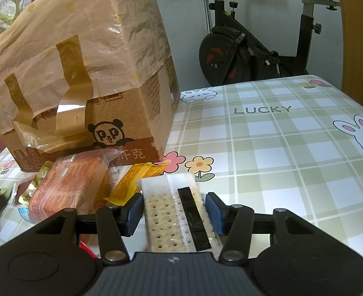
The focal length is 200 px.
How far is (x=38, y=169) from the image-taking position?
0.890 ft

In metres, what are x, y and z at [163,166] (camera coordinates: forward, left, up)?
(0.214, 0.019, -0.020)

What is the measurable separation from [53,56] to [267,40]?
135.6 centimetres

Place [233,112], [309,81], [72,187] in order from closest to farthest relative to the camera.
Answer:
[72,187] < [233,112] < [309,81]

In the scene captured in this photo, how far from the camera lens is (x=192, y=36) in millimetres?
1372

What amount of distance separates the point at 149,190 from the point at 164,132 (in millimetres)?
121

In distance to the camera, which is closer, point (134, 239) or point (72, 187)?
point (134, 239)

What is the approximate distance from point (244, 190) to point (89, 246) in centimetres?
14.4

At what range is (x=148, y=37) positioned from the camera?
208 millimetres

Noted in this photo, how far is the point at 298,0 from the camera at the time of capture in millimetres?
773

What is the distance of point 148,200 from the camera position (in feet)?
0.448

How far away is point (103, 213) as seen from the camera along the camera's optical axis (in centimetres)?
8.6

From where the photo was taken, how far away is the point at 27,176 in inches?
10.89

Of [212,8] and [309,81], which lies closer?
[309,81]

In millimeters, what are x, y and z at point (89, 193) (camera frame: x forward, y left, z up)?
(163, 82, -41)

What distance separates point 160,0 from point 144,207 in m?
1.482

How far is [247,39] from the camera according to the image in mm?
1000
